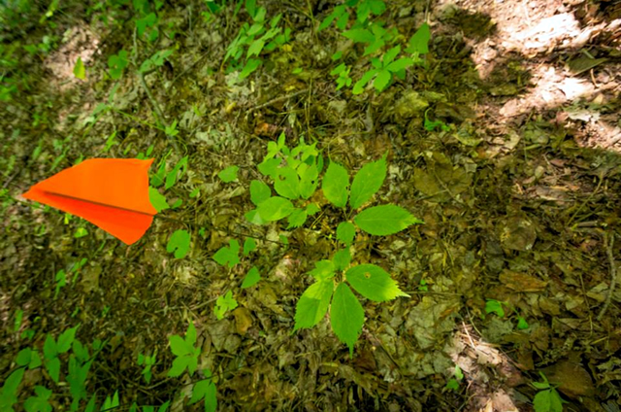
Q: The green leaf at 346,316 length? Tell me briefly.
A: 7.8 centimeters.
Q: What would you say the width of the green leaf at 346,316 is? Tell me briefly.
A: 3.6 centimeters or so.
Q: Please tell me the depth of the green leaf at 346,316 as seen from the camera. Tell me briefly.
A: 36.9 centimeters.
